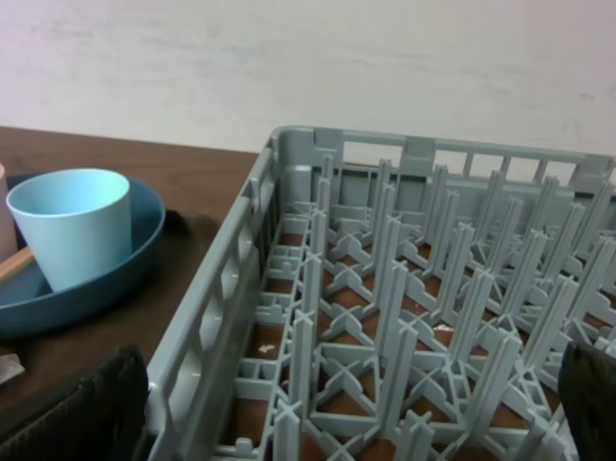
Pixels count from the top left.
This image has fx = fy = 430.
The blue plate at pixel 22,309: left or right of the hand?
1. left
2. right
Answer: 1.
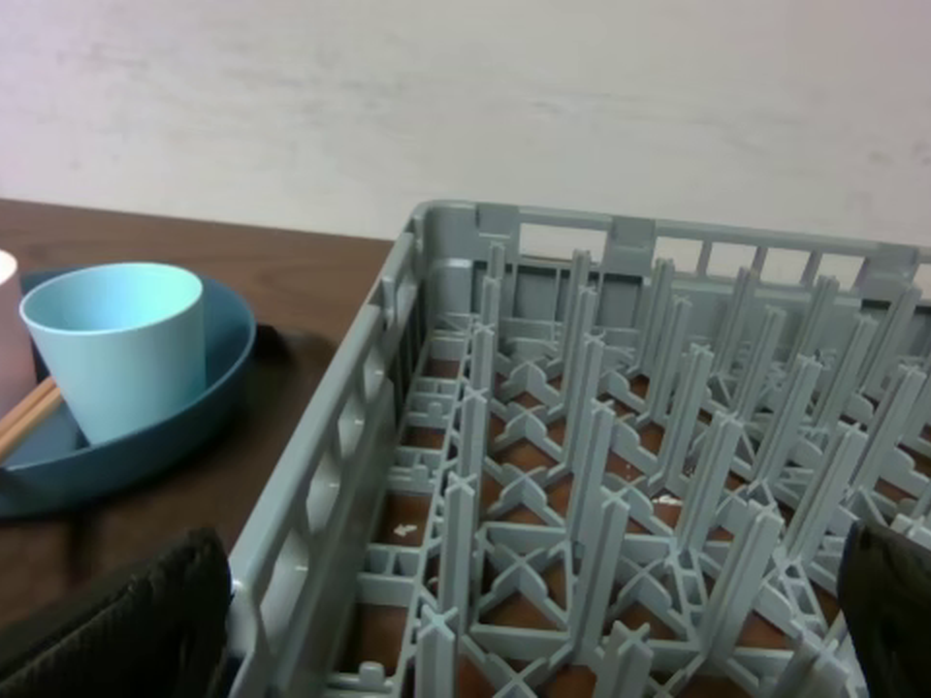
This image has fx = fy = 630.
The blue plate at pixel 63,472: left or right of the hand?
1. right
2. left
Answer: 2.
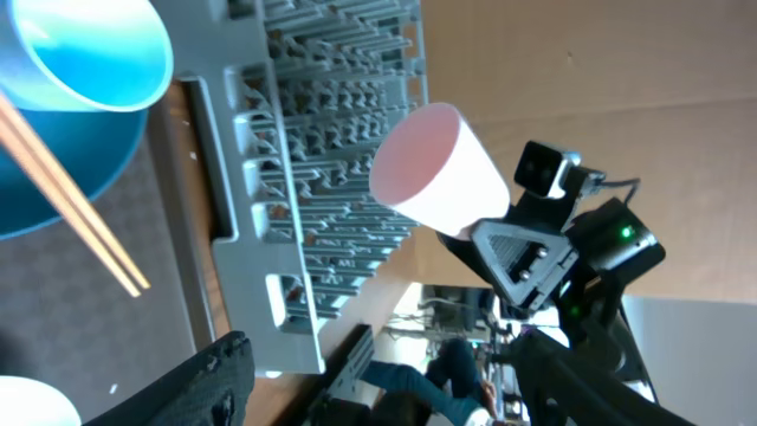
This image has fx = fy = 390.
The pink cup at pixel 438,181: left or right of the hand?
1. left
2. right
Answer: 2.
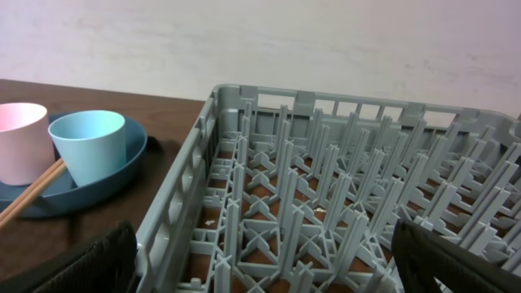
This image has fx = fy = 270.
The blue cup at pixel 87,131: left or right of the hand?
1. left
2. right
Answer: 1.
